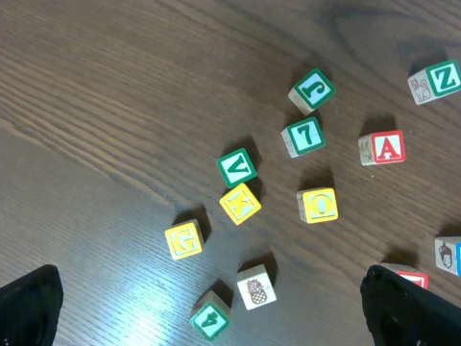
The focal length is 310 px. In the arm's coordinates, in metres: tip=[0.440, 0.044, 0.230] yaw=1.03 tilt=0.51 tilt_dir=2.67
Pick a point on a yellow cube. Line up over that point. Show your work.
Yellow cube: at (241, 206)
Spot straight below the gripper: (216, 216)
Gap right in the image ≈ 0.025 m
Gap up in the image ≈ 0.014 m
Image right, in the arm's axes = (cos(yaw), sin(yaw)) = (cos(1.03), sin(1.03)) = (0.515, 0.857)
Image up, in the arm's axes = (-sin(yaw), cos(yaw)) = (-0.857, 0.515)
Move = gap right × image right + gap up × image up = 0.025 × (0.515, 0.857) + 0.014 × (-0.857, 0.515) = (0.001, 0.029) m
New position = tip + move = (0.440, 0.044) + (0.001, 0.029) = (0.441, 0.073) m
Distance to move = √(0.001² + 0.029²) = 0.029 m
Lined up already (within 0.02 m)? 0.029 ≥ 0.02, so no
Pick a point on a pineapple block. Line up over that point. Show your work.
Pineapple block: at (254, 284)
Spot straight below the gripper: (216, 216)
Gap right in the image ≈ 0.037 m
Gap up in the image ≈ -0.060 m
Image right, in the arm's axes = (cos(yaw), sin(yaw)) = (cos(1.03), sin(1.03)) = (0.515, 0.857)
Image up, in the arm's axes = (-sin(yaw), cos(yaw)) = (-0.857, 0.515)
Move = gap right × image right + gap up × image up = 0.037 × (0.515, 0.857) + (-0.060) × (-0.857, 0.515) = (0.070, 0.001) m
New position = tip + move = (0.440, 0.044) + (0.070, 0.001) = (0.510, 0.045) m
Distance to move = √(0.070² + 0.001²) = 0.070 m
Lined up already (within 0.02 m)? 0.070 ≥ 0.02, so no
